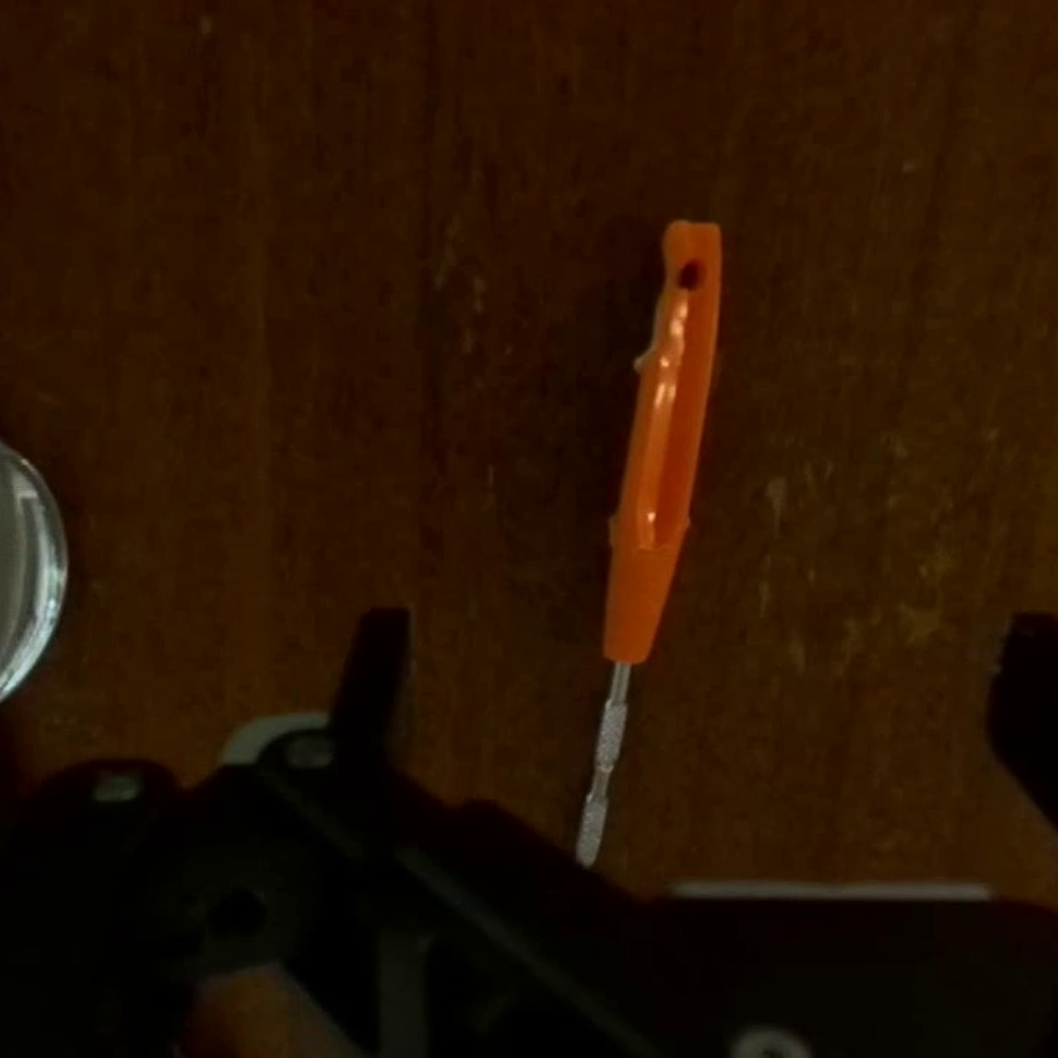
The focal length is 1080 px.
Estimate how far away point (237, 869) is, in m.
0.112
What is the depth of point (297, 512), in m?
0.266
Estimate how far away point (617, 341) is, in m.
0.256
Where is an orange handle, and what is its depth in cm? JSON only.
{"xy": [681, 357], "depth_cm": 24.6}
